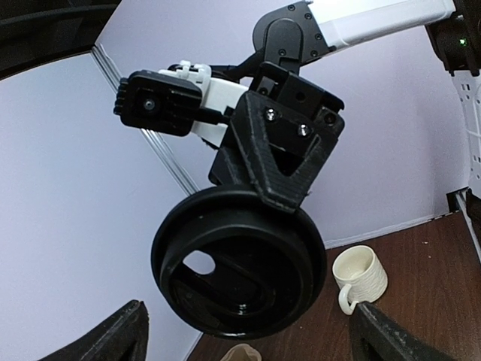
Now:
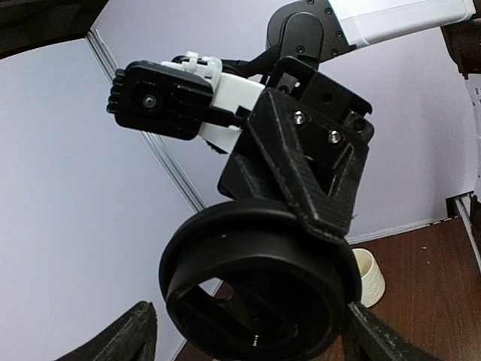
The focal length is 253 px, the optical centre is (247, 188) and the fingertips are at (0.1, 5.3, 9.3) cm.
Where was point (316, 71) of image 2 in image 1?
[290, 74]
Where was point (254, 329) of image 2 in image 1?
[237, 299]
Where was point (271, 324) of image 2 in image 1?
[251, 291]
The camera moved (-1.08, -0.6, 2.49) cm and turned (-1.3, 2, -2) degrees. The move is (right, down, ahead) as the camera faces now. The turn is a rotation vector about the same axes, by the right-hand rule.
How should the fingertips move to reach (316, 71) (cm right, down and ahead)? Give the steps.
Match in image 1: (290, 74)
Lens distortion: too large to triangulate
Depth ≈ 13.2 cm
Right of the camera ≈ 4.0 cm
Down from the camera ≈ -6.7 cm
From the fingertips = (right, down, depth) - fingertips = (4.0, -6.7, 13.2) - (0.1, 5.3, 9.3) = (3.9, -12.0, 3.9) cm
Would the fingertips close on that exact spot? no
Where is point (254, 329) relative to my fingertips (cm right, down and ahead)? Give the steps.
Match in image 1: (237, 299)
Lens distortion: too large to triangulate
Depth ≈ 9.0 cm
Right of the camera ≈ 0.3 cm
Down from the camera ≈ 5.6 cm
From the fingertips = (right, down, depth) - fingertips = (0.3, 5.6, 9.0) - (0.1, 5.3, 9.3) = (0.2, 0.3, -0.3) cm
Would the fingertips close on that exact spot? yes
